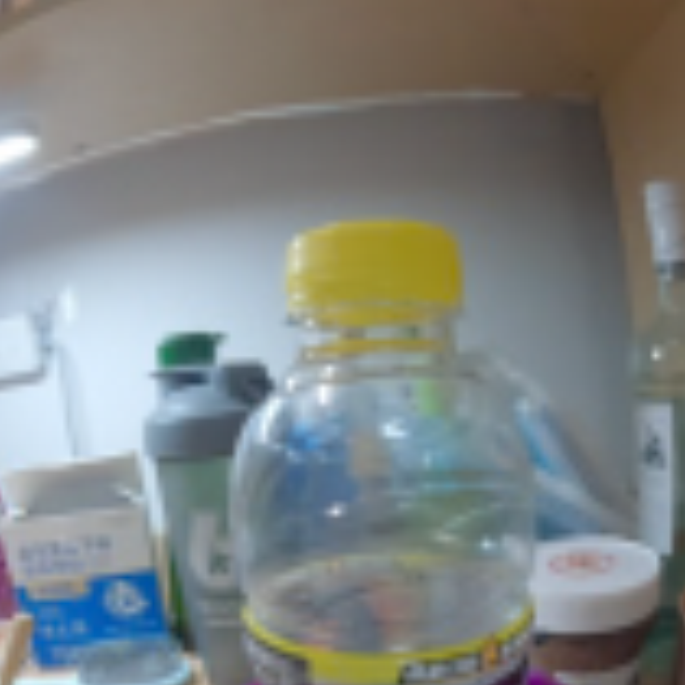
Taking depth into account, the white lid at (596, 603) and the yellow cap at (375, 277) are 19.3cm apart.
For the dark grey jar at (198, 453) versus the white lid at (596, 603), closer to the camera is the white lid.
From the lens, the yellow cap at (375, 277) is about 9.7cm away.
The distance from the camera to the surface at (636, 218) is 47.7cm.
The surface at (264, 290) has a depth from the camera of 65.4cm.
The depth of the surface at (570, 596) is 21.4cm.
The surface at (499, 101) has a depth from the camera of 63.2cm.
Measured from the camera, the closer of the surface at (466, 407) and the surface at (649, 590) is the surface at (466, 407).
